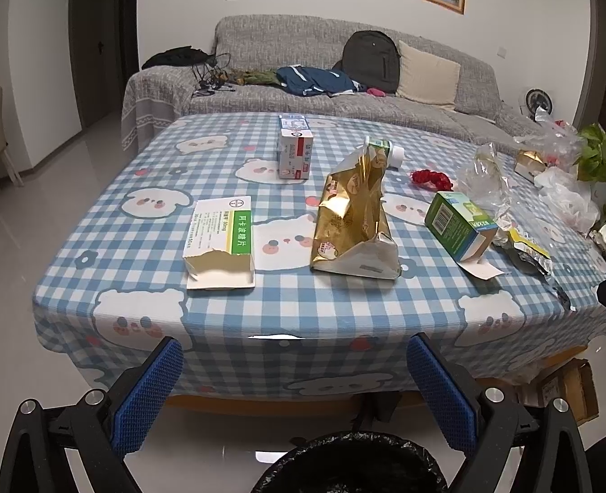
Prompt: What's nearer the camera in this picture, the blue checked tablecloth at (251,315) or the green carton at (458,225)?
A. the green carton B. the blue checked tablecloth
Response: B

Prompt: What's the z-distance of the torn white-and-green box at (222,240) from the camera?
A. 0.49 m B. 0.06 m C. 0.12 m D. 0.24 m
Response: D

Prompt: depth of the white-and-red carton at (295,152)
A. 0.24 m B. 0.35 m
Response: B

Prompt: Is the spot at (300,366) more in the foreground than the spot at (219,187)?
A. Yes B. No
Response: A

Prompt: How far away from the viewer does the spot at (444,178) sit?
A. 1.27 m B. 0.39 m C. 0.70 m D. 0.22 m
Response: B

Prompt: Which of these is closer to the viewer: the spot at (313,56) or the spot at (147,148)?
A. the spot at (313,56) B. the spot at (147,148)
Response: B

